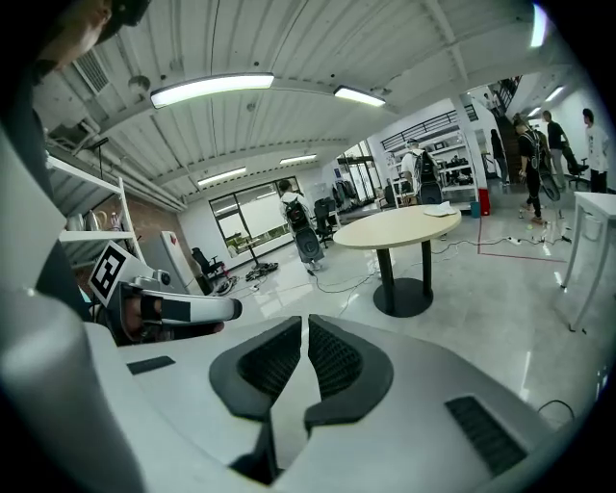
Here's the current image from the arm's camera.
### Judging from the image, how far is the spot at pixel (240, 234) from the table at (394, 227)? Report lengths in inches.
Looks like 198.4 in.

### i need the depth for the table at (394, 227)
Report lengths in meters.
About 0.890 m from the camera.

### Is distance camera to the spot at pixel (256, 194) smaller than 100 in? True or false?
False

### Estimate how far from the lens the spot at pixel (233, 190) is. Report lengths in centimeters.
Looks like 471.0 cm.

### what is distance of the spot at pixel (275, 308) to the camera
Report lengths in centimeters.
The spot at pixel (275, 308) sits about 179.1 cm away.

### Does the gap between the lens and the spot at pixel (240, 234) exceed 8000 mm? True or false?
False

